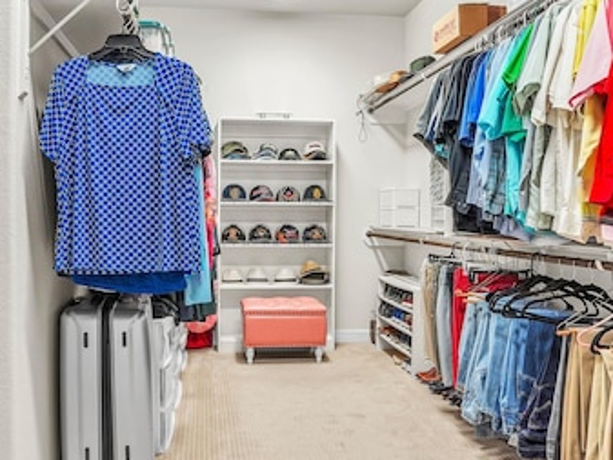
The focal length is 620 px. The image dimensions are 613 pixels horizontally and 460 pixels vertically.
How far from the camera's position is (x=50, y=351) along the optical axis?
2.28m

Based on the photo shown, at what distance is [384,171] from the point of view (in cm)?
557

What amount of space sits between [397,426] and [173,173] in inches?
79.0

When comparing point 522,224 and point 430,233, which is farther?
point 430,233

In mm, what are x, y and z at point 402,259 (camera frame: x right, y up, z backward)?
(836, -244, -5561)

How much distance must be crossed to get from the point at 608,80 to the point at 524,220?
2.14ft

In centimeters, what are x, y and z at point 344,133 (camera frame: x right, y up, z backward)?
(33, 86, -550)

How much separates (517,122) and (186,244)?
4.33 ft

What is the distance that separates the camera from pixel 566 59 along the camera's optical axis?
2.07 metres

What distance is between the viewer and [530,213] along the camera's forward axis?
2.29 m

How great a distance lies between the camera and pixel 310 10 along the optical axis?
17.4 feet

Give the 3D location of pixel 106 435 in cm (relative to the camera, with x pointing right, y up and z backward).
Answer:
(-74, -76, -232)

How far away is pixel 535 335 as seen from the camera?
8.67 ft

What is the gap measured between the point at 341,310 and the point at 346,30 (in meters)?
2.48

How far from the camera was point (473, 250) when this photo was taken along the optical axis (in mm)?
3908

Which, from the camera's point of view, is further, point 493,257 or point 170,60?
point 493,257

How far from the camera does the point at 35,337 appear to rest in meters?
2.08

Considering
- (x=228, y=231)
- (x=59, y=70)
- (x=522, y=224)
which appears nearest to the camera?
(x=59, y=70)

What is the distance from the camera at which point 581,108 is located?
6.51ft

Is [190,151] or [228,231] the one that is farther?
[228,231]

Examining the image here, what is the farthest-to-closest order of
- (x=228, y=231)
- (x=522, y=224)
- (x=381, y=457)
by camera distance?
(x=228, y=231) → (x=381, y=457) → (x=522, y=224)

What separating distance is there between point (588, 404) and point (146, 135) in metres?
1.81

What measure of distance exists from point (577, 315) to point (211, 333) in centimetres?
325
